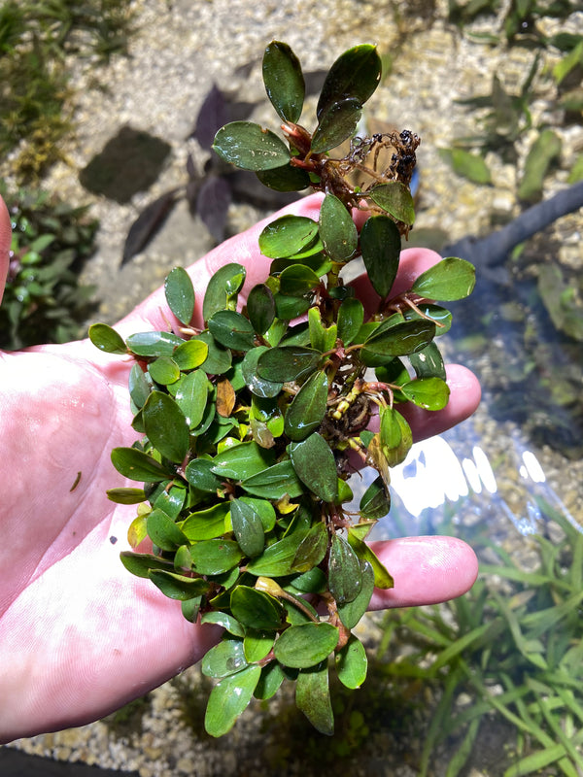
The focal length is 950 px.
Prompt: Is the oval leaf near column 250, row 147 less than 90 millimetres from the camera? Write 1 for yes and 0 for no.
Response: 0

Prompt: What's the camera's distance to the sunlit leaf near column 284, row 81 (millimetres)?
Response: approximately 205 millimetres

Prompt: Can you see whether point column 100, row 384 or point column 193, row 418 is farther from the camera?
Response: point column 100, row 384

